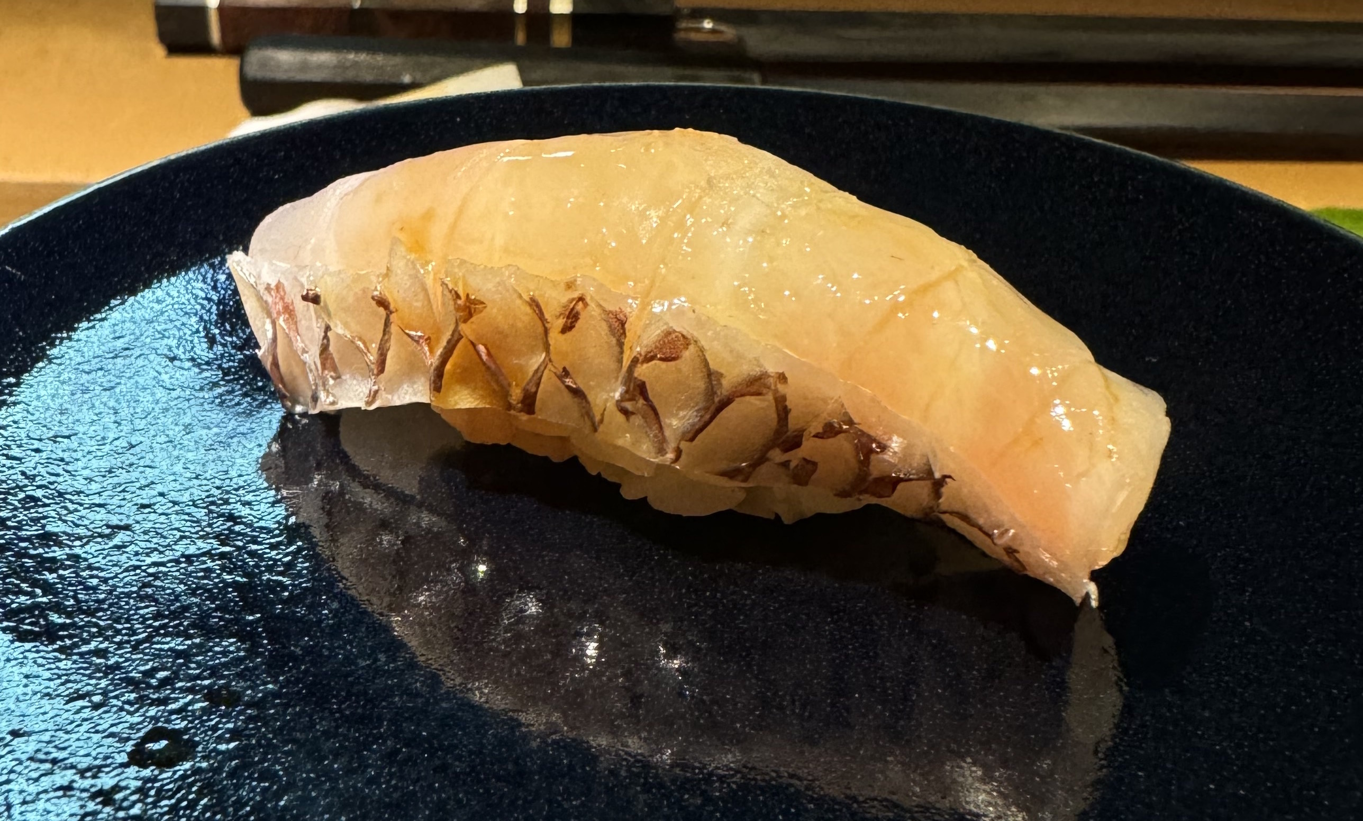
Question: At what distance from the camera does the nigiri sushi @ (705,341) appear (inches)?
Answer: 4.1 inches

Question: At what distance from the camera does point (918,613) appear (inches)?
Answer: 4.1 inches

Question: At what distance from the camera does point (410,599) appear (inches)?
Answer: 4.1 inches

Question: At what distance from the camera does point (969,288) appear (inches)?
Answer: 4.1 inches

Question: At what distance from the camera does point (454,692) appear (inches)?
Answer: 3.9 inches

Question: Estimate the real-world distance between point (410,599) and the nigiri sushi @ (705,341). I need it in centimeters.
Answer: 2.9 centimeters

